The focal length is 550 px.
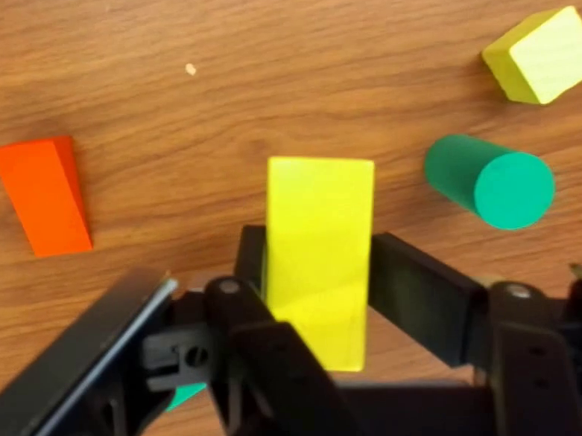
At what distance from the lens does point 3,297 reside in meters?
0.279

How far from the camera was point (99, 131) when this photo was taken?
10.20 inches

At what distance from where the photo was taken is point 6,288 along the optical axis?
0.277 meters

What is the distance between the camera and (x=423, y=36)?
0.844ft

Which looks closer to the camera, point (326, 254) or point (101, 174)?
point (326, 254)

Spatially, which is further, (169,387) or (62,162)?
(62,162)

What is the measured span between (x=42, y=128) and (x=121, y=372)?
19.5 cm

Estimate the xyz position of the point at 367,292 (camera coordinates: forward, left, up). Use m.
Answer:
(0.171, -0.023, -0.023)

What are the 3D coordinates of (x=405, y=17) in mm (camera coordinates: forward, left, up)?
(255, -52, 92)

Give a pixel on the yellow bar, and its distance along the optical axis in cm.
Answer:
(320, 251), 16.0 cm

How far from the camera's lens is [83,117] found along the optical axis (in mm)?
257

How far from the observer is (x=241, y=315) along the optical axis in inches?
4.29

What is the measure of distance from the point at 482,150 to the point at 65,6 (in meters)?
0.195

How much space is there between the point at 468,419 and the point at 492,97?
209 mm

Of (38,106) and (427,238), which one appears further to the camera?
(427,238)

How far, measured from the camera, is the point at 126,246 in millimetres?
275

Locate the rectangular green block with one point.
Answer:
(184, 396)

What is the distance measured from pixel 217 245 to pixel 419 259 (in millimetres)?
147

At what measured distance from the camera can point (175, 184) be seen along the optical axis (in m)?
0.268
